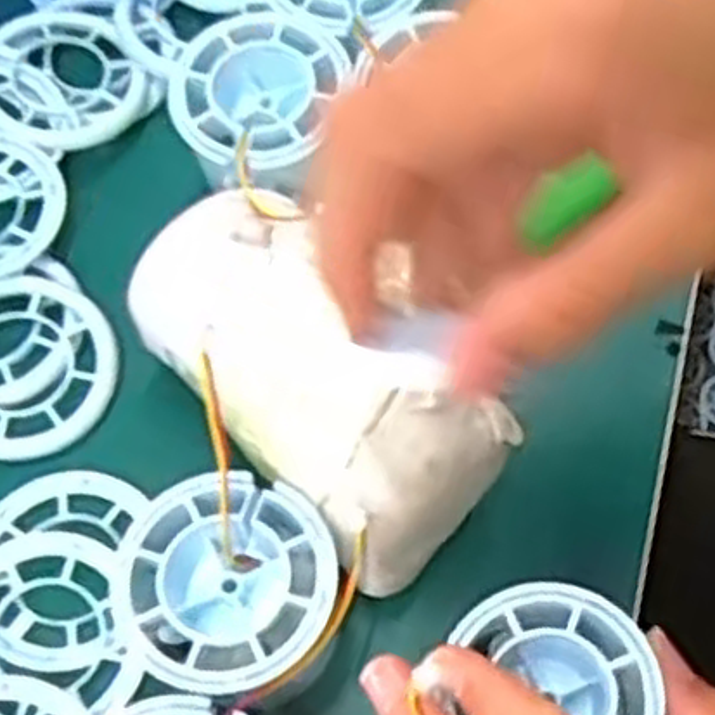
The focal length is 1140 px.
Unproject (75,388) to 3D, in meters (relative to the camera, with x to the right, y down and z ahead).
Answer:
(-0.086, 0.010, 0.366)

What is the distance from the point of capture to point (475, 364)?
23.2 centimetres

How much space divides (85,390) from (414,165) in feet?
0.598

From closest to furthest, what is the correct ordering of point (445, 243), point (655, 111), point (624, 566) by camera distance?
point (655, 111), point (445, 243), point (624, 566)

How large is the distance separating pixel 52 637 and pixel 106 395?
75mm

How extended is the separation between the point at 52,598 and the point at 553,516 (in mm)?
151

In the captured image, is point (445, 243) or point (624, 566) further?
point (624, 566)

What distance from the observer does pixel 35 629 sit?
338 mm

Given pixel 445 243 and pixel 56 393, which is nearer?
pixel 445 243

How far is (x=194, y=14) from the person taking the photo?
0.427 metres

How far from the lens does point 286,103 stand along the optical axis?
0.362 meters

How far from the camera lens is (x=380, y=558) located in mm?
307

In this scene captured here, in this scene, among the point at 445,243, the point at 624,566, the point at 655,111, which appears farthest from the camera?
the point at 624,566

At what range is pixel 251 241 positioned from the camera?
0.321m

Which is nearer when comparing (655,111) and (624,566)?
(655,111)

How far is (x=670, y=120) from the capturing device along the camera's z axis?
0.695 ft

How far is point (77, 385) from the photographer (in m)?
0.366

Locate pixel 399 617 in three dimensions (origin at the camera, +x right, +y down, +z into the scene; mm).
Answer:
(13, 78, 345)

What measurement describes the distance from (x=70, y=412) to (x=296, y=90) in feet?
0.399

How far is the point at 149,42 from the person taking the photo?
0.414 metres

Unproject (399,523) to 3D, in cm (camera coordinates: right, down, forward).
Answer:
(1.1, 4.3, 29.9)

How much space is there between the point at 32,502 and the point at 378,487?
0.119 meters

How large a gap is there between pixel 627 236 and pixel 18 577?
0.208 metres
